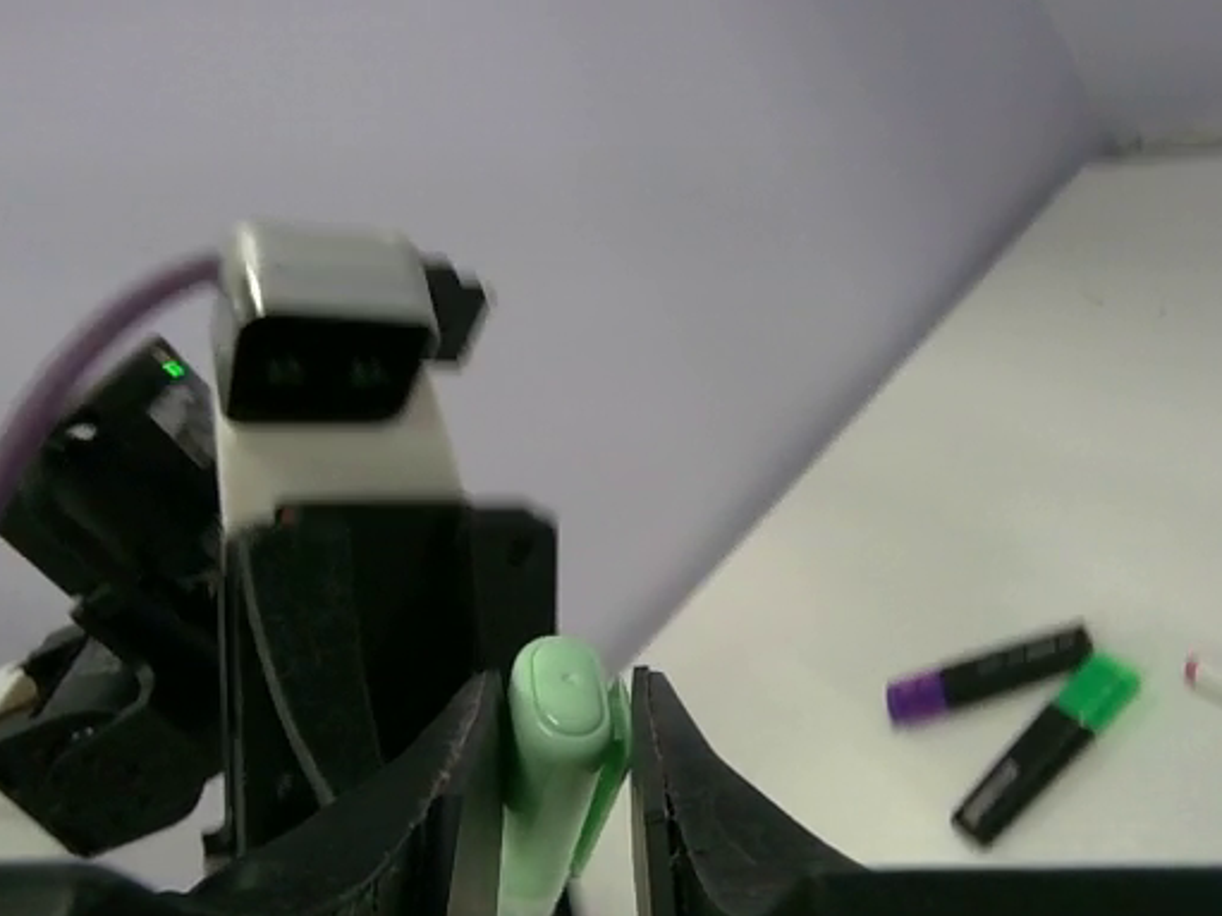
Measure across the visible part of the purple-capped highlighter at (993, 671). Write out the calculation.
Actual span ≈ 10.3 cm
Edges: (887, 707), (1089, 640)
Span in the image = sqrt((1089 - 887)^2 + (707 - 640)^2) = 213 px
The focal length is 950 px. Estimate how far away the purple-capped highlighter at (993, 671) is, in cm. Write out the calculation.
Distance from the camera = focal length * actual span / span in the image = 950 * 10.3 / 213 = 45.9 cm
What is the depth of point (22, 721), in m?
0.301
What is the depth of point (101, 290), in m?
0.548
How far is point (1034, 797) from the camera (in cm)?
41.9
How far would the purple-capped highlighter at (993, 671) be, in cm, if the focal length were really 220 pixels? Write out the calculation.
Distance from the camera = focal length * actual span / span in the image = 220 * 10.3 / 213 = 10.6 cm
